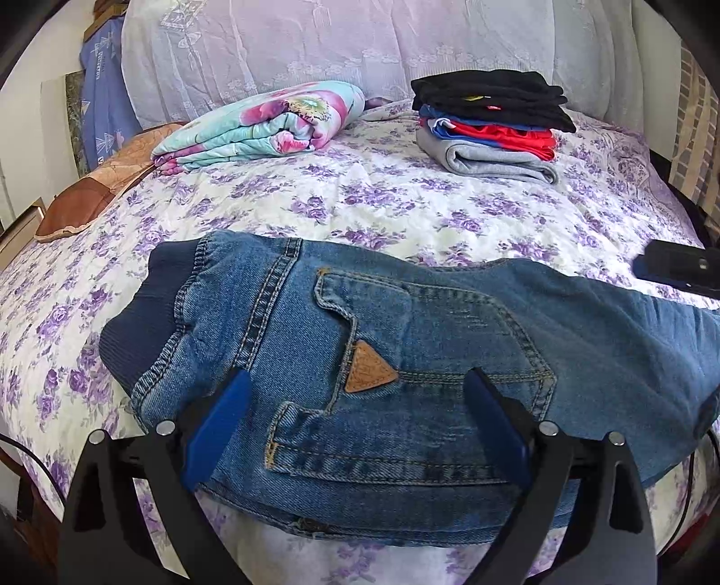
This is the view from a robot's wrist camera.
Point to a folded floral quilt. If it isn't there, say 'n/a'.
(x=260, y=125)
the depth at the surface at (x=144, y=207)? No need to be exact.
342 millimetres
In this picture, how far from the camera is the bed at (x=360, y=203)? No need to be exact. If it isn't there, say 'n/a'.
295 millimetres
